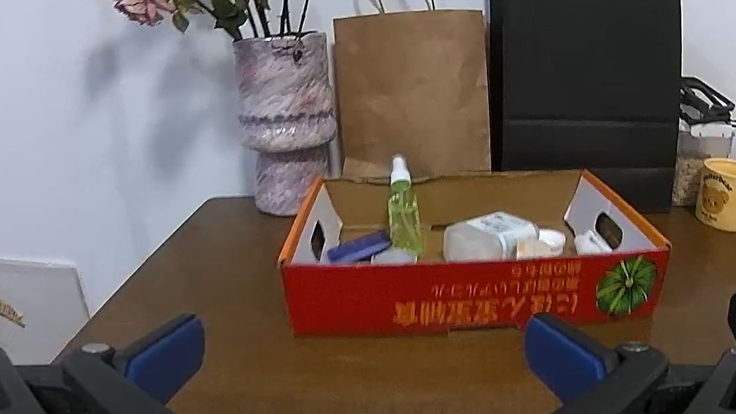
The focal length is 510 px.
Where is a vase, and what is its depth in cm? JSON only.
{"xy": [285, 91], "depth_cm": 61.4}
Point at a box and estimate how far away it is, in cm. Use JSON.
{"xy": [431, 296], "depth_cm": 39.1}
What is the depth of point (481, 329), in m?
0.408
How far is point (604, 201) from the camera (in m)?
0.511
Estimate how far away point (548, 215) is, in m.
0.603
